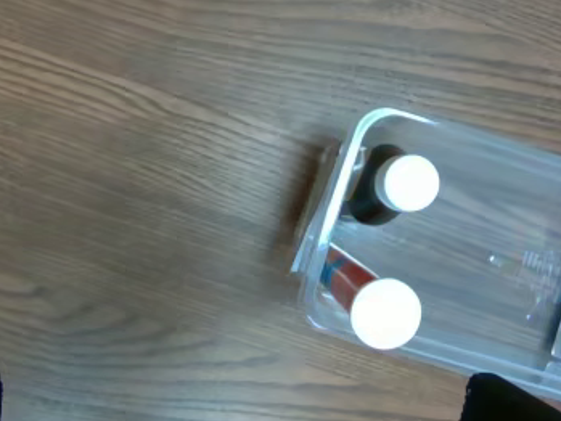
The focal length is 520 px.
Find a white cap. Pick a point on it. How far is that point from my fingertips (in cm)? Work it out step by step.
Where the fingertips would meet: pixel (225, 391), depth ≈ 9.5 cm
White cap: pixel (386, 304), depth ≈ 24.9 cm
Ahead = object depth − fingertip depth = 24.9 − 9.5 = 15.4 cm
Right of the fingertips ≈ 7.5 cm
Down from the fingertips ≈ 1.3 cm
Straight-line distance = √(ahead² + right² + down²) = √(15.4² + 7.5² + 1.3²) = 17.2 cm
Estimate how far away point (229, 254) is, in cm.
38.6
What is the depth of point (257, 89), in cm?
38.1
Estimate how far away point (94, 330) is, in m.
0.383
